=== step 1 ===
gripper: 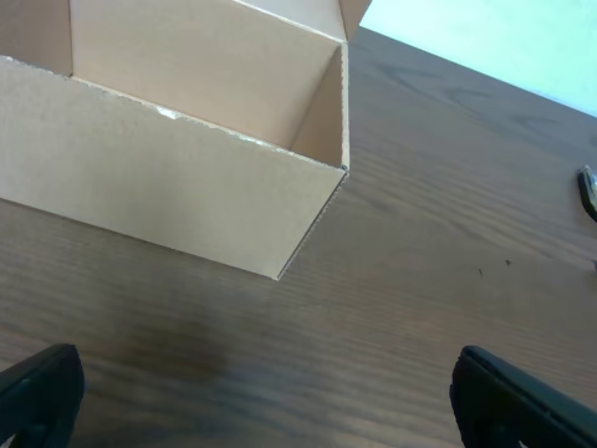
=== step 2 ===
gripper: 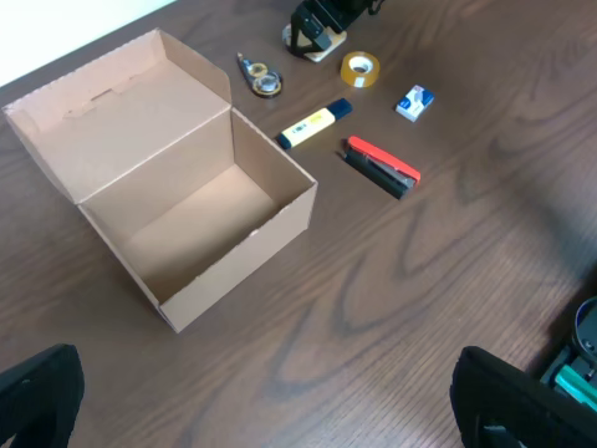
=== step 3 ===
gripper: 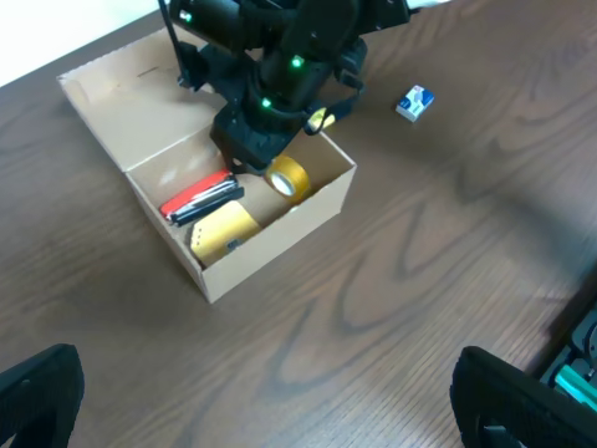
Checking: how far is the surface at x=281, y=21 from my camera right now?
About 27.1cm.
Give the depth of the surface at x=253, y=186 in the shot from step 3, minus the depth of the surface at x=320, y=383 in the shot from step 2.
9.4cm.
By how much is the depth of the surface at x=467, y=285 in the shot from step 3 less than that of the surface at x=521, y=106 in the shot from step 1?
11.5cm.
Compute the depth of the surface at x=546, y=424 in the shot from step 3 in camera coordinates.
About 6.8cm.
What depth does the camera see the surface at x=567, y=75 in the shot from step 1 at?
About 62.5cm.
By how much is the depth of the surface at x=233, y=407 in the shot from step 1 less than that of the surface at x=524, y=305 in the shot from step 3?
26.9cm.
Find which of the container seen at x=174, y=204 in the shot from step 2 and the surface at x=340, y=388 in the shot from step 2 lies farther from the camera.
The container seen at x=174, y=204 in the shot from step 2.
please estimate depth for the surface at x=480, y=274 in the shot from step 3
About 48.3cm.
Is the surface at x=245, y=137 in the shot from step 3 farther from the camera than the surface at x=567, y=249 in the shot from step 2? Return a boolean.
False
